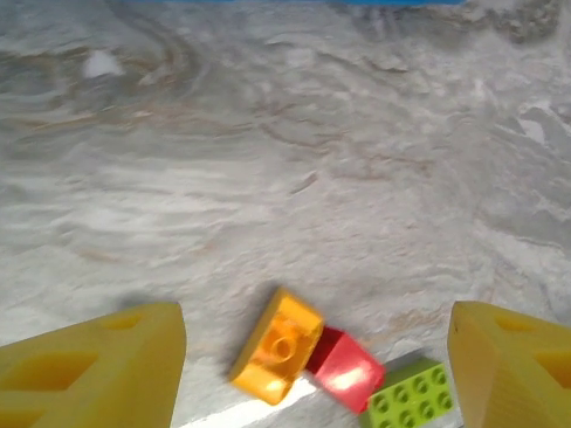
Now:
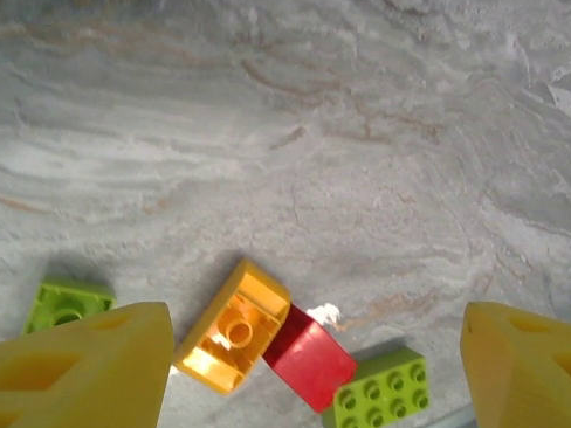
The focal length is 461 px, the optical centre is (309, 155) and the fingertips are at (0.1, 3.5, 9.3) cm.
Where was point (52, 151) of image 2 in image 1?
[119, 210]
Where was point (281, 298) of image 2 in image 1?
[314, 317]
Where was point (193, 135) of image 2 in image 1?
[229, 187]
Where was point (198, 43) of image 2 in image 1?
[226, 113]
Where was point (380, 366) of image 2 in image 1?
[405, 374]
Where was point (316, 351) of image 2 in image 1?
[349, 363]
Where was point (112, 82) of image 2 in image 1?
[162, 150]
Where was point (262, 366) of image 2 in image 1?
[305, 377]
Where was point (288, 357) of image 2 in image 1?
[325, 369]
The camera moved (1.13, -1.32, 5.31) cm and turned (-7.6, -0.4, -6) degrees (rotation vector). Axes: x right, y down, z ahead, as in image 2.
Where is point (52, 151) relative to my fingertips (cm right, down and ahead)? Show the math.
In image 1: (119, 210)
Lens distortion: small
Corrected for the turn = (119, 210) rotated by (7.6, 0.4, 6) degrees = (122, 129)
Shift in x = 122 - 52 = 70 px
Pixels from centre = 122 - 309 = -187 px
Depth = (focal length × move right - pixels from centre × move ahead) / shift = (461 × 1.13 - (-187) × 5.31) / 70 = (520.93 - (-992.97)) / 70 = 1513.9 / 70 = 21.6 cm
Right of the camera ≈ -12.2 cm
Down from the camera ≈ -0.2 cm
Offset = (right, down, depth) - fingertips = (-12.2, -0.2, 21.6) - (0.1, 3.5, 9.3) = (-12.3, -3.7, 12.3) cm
Is that point where the fingertips would close? no
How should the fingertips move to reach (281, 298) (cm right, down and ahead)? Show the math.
In image 1: (314, 317)
Lens distortion: small
Corrected for the turn = (314, 317) rotated by (7.6, 0.4, 6) degrees = (304, 251)
Shift in y = 251 - 298 = -47 px
Pixels from centre = 251 - 155 = 96 px
Depth = (focal length × move down - pixels from centre × move ahead) / shift = (461 × (-1.32) - 96 × 5.31) / (-47) = (-608.52 - 509.76) / (-47) = -1118.28 / (-47) = 23.8 cm
Right of the camera = (x - centre x) × depth / focal length = (281 - 309) × 23.8 / 461 = -1.4 cm
Down from the camera = (y - centre y) × depth / focal length = (298 - 155) × 23.8 / 461 = 7.4 cm
Offset = (right, down, depth) - fingertips = (-1.4, 7.4, 23.8) - (0.1, 3.5, 9.3) = (-1.5, 3.9, 14.5) cm
Is that point where the fingertips would close? no
